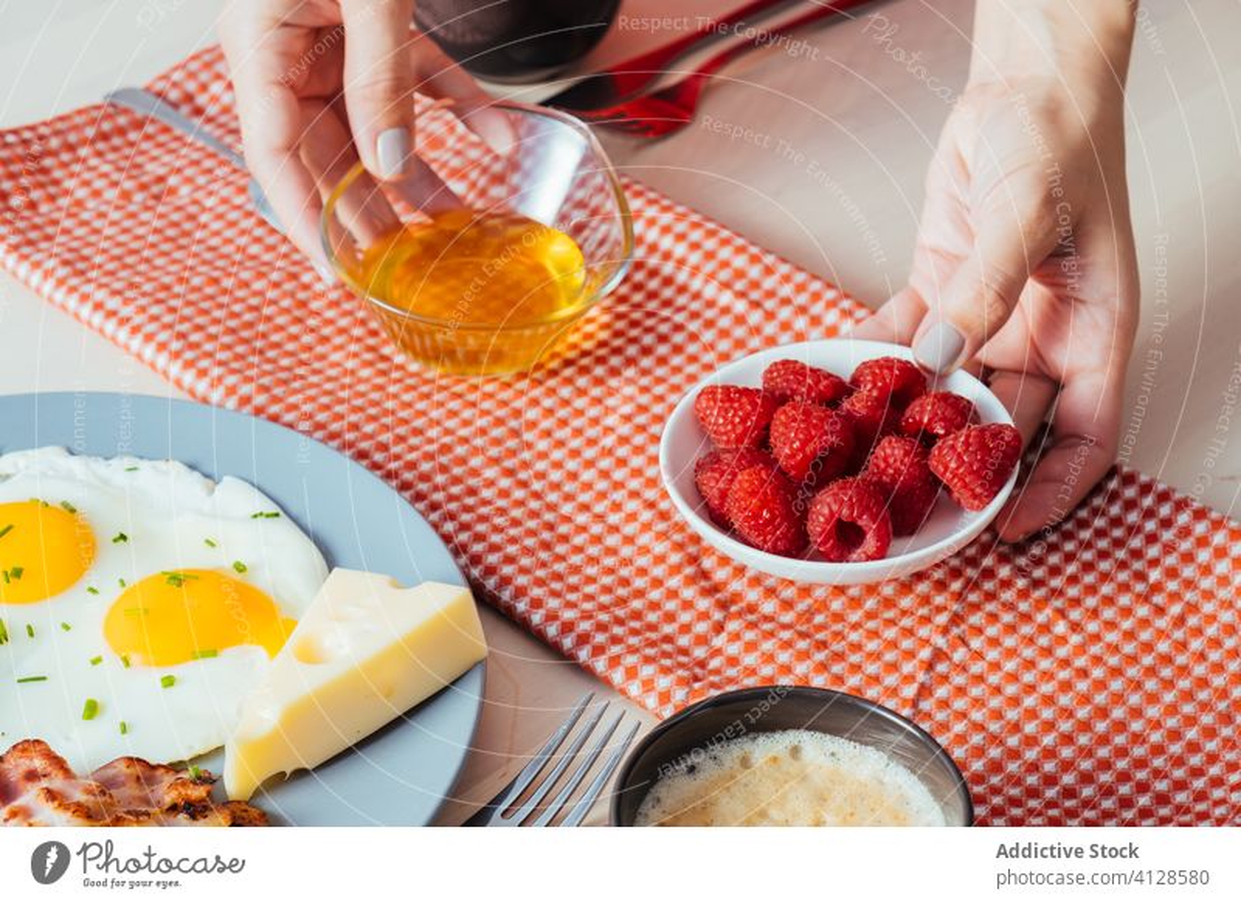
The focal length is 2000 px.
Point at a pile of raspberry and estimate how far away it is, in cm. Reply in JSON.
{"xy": [843, 456], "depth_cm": 63.5}
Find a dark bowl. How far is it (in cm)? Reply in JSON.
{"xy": [791, 717], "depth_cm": 54.7}
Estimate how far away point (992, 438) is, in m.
0.625
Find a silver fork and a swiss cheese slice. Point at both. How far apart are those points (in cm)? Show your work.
Silver fork: pixel (557, 771), depth ≈ 58.0 cm
Swiss cheese slice: pixel (351, 674), depth ≈ 57.7 cm
Difference in the image plane ≈ 6.6 cm
Depth difference = 58.0 - 57.7 = 0.3 cm
Total distance = √(difference in the image plane² + depth difference²) = √(6.6² + 0.3²) = 6.6 cm
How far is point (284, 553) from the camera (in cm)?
63.6
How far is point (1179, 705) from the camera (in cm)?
60.8
